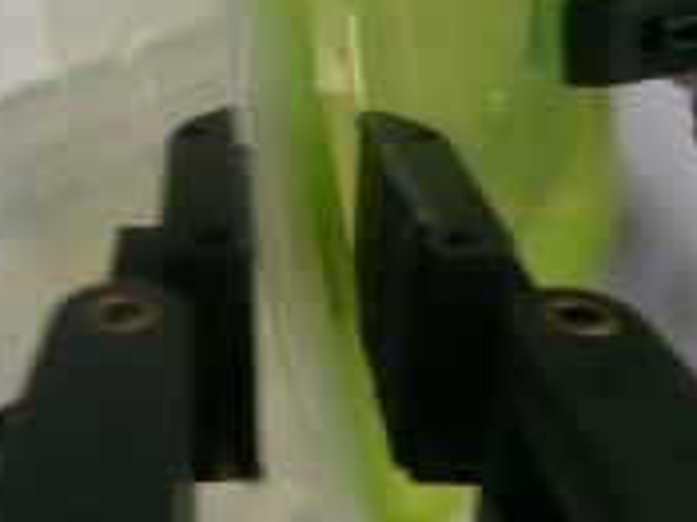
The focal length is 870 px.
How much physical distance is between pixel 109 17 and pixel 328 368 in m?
0.103

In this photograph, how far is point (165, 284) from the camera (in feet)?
0.262

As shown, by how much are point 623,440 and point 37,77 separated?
0.437ft

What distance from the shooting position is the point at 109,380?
0.216ft

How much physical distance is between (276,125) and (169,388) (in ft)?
0.163

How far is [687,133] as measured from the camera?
466 millimetres

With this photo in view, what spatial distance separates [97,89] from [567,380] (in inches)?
5.04

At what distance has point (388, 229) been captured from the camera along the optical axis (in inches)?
3.79

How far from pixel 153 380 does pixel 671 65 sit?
189 millimetres

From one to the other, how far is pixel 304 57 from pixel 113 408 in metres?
0.057

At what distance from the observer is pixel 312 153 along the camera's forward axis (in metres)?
0.106

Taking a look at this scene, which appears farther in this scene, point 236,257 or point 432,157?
point 432,157

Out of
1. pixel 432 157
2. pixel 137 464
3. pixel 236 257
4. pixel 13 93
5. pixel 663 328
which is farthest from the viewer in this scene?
pixel 663 328

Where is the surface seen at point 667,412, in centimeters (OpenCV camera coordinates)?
(2.3, 1.1, 6.7)

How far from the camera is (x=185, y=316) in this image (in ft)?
0.244

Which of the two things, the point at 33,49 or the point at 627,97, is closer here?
the point at 33,49

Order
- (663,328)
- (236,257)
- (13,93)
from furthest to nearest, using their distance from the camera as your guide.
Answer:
(663,328)
(13,93)
(236,257)

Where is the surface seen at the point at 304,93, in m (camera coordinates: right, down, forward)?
(-0.006, -0.020, 0.105)

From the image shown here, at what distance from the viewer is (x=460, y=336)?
8.7 cm

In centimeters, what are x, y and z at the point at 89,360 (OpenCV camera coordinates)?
(-2.1, 0.8, 6.8)

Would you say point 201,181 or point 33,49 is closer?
point 201,181

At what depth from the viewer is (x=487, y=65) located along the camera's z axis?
0.207 m

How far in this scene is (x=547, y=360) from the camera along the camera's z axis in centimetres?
7.3
